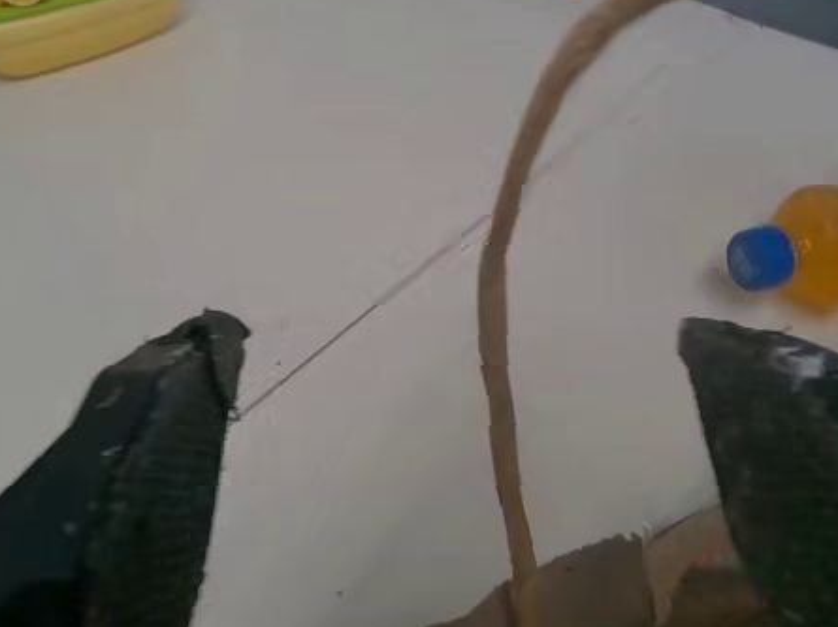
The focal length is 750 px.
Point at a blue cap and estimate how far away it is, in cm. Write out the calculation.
Position in the image: (759, 255)
Edges: (753, 228), (768, 288)
Apparent span = √((768 − 753)² + (288 − 228)²) = 62 px
Physical span ≈ 2.7 cm
Distance = focal length × physical span ÷ apparent span = 750 × 2.7 ÷ 62 = 32.7 cm
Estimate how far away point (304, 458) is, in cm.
27.8
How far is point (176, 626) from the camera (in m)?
0.075
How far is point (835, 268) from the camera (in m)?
0.325
